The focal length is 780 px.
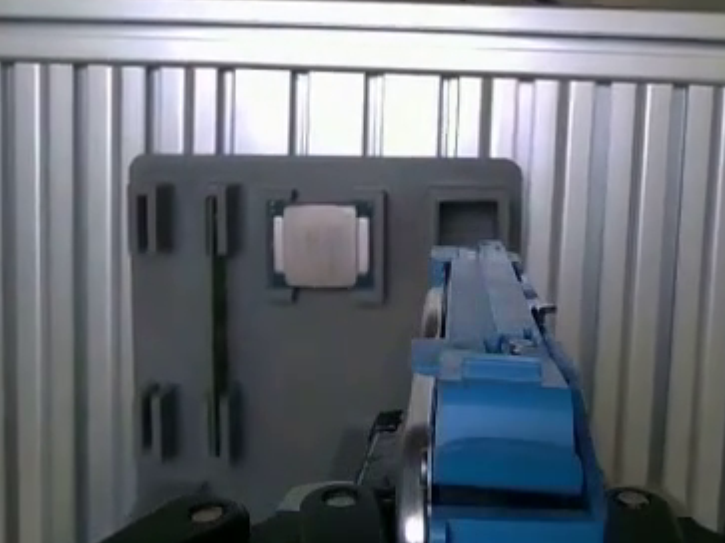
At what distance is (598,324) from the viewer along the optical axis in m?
0.41

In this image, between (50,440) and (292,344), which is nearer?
(292,344)

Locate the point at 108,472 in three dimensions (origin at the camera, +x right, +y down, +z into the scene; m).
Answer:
(-0.141, 0.111, 0.456)

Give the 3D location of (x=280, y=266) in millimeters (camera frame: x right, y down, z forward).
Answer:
(-41, -3, 406)

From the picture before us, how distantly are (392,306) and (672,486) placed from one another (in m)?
0.18

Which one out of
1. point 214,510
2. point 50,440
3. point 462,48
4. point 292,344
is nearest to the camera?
point 214,510

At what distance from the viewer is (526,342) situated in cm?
12.7

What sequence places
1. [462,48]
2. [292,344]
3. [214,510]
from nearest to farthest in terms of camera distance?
[214,510] < [462,48] < [292,344]

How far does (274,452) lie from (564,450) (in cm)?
35.2

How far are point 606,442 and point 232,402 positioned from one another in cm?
20.0

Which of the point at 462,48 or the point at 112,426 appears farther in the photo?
the point at 112,426

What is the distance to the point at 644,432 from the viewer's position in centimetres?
41.8

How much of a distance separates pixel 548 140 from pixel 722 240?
105 millimetres

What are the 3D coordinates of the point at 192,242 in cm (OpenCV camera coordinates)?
(-8.9, -1.6, 41.9)

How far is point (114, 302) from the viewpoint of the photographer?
1.441 feet

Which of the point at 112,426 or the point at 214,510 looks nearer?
the point at 214,510

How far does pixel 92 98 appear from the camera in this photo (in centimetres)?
42.1

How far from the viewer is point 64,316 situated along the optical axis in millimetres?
444

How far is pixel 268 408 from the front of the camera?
1.420 feet

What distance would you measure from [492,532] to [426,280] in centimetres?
31.6

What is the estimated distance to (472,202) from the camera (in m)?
0.40

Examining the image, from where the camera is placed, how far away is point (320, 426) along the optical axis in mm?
432
